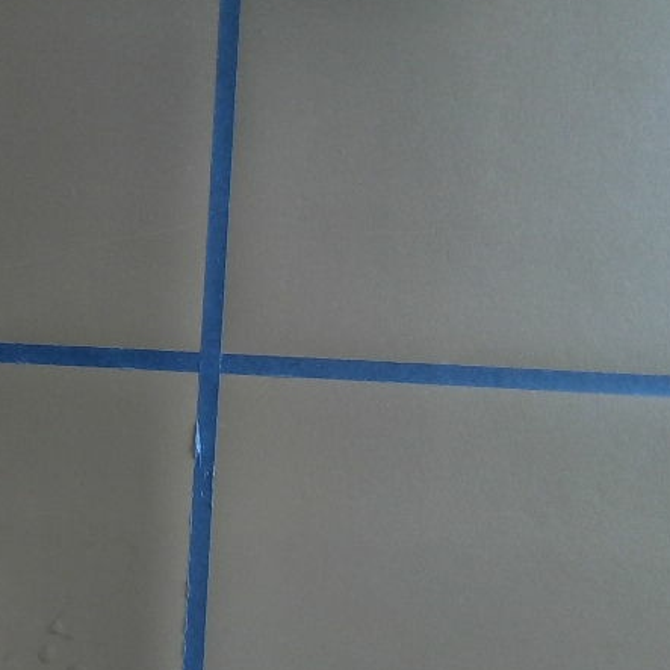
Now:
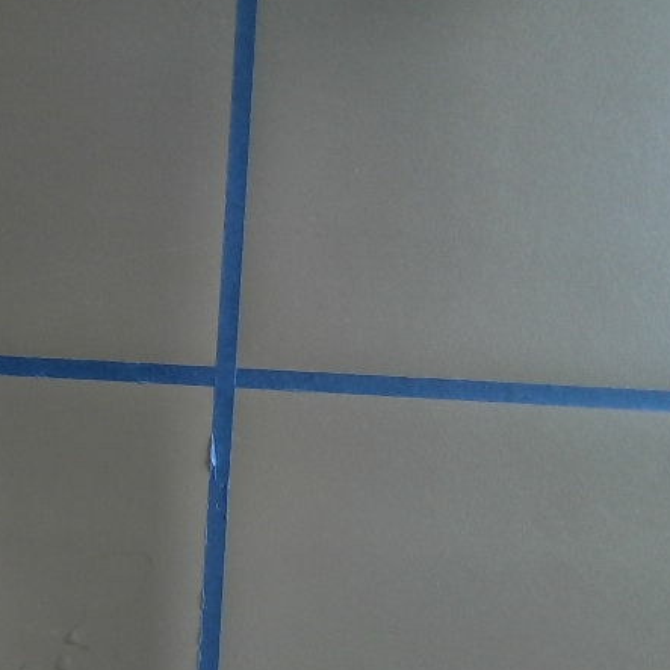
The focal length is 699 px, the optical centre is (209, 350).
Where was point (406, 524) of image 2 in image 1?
[393, 511]
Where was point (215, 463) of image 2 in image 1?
[200, 450]
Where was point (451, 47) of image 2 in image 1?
[440, 25]
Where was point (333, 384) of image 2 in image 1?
[320, 370]
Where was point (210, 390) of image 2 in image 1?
[195, 377]
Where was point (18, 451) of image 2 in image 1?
[0, 439]
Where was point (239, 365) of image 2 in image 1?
[224, 350]
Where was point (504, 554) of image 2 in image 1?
[493, 541]
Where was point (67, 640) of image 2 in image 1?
[50, 630]
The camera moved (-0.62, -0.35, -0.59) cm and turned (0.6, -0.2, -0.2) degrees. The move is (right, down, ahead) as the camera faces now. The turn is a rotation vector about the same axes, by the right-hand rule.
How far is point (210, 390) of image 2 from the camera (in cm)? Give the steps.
Match in image 1: (195, 377)
Lens distortion: small
Corrected for the turn = (195, 377) rotated by (-0.6, 0.2, 0.2) degrees = (197, 384)
Disparity in x = 197 − 210 = -13 px
Pixels from centre = 197 − 209 = -12 px
Depth = (focal length × move right − pixels from centre × move ahead) ÷ disparity = (699 × (-0.62) − (-12) × (-0.59)) ÷ (-13) = (-433.38 − 7.08) ÷ (-13) = -440.46 ÷ (-13) = 33.9 cm
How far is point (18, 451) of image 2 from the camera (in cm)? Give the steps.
Match in image 1: (0, 439)
Lens distortion: small
Corrected for the turn = (0, 439) rotated by (-0.6, 0.2, 0.2) degrees = (2, 446)
Disparity in x = 2 − 18 = -16 px
Pixels from centre = 2 − 209 = -207 px
Depth = (focal length × move right − pixels from centre × move ahead) ÷ disparity = (699 × (-0.62) − (-207) × (-0.59)) ÷ (-16) = (-433.38 − 122.13) ÷ (-16) = -555.51 ÷ (-16) = 34.7 cm
